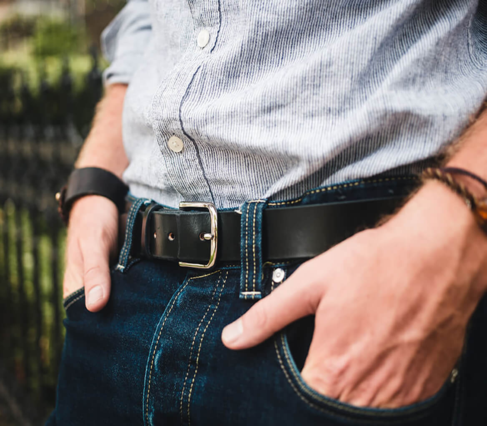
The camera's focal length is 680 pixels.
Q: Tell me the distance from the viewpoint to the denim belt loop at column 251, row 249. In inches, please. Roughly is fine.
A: 18 in
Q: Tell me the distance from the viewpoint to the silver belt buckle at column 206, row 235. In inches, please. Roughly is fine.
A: 18 in
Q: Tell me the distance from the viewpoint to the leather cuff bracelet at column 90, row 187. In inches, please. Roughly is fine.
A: 23 in
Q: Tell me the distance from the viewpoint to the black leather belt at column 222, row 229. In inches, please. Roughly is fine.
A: 18 in
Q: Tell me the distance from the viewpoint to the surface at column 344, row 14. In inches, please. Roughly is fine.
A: 18 in
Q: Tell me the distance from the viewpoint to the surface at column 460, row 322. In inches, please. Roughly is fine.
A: 16 in
